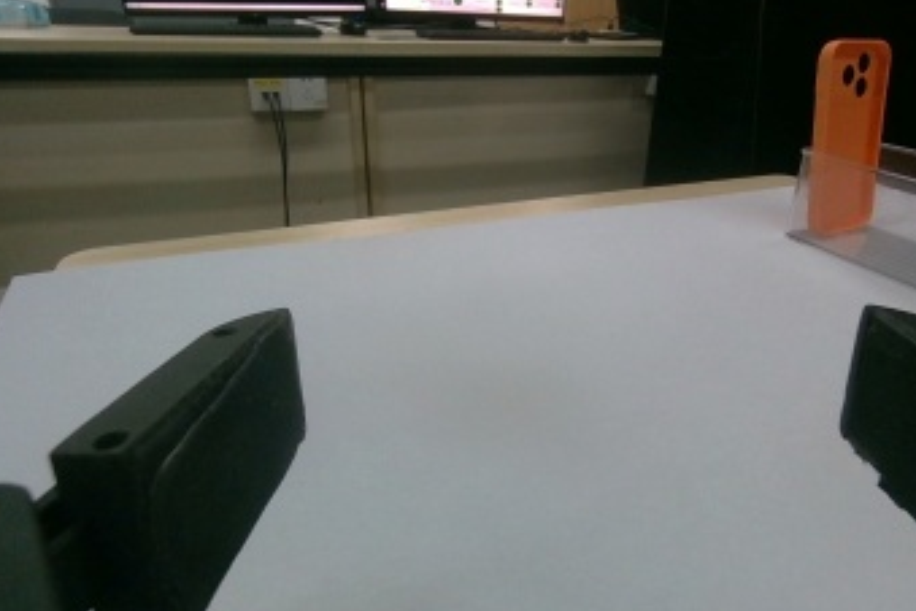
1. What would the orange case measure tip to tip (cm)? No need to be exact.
That's around 15 cm.
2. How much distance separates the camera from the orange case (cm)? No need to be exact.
46 cm from the camera.
